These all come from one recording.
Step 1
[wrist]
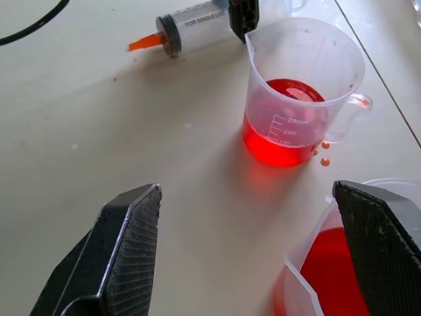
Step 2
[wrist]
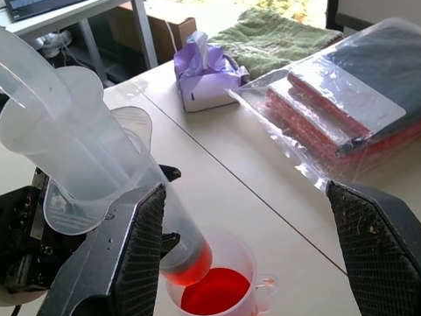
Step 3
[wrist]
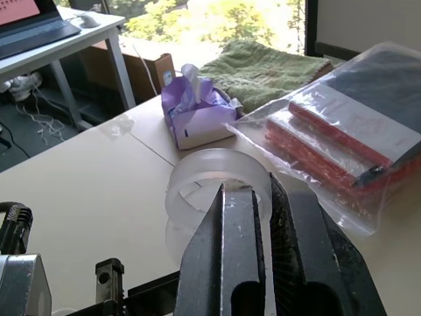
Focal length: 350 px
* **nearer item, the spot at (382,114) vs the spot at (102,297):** the spot at (102,297)
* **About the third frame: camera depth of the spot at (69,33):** 1.08 m
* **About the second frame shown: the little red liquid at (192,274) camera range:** 0.21 m
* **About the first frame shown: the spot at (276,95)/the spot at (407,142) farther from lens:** the spot at (407,142)
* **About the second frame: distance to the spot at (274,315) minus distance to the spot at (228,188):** -0.12 m
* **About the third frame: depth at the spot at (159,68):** 1.28 m
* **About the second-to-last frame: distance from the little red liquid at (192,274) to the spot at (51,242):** 0.08 m
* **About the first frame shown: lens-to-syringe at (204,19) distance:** 0.31 m
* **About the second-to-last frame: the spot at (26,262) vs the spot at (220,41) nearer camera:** the spot at (26,262)
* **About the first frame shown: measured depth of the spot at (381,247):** 0.07 m
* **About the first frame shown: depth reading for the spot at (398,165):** 0.29 m
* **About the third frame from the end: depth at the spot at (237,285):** 0.24 m
